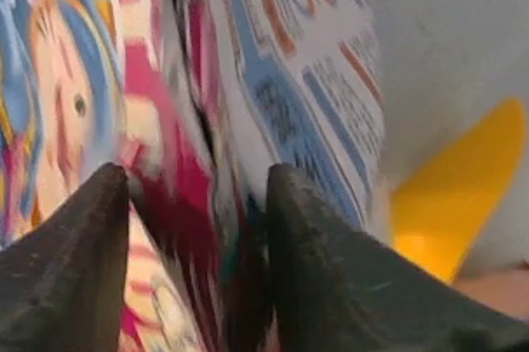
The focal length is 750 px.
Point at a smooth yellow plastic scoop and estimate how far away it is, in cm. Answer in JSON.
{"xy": [444, 199], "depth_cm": 40.9}
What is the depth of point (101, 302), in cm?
10.6
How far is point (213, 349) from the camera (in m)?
0.144
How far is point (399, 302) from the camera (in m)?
0.079
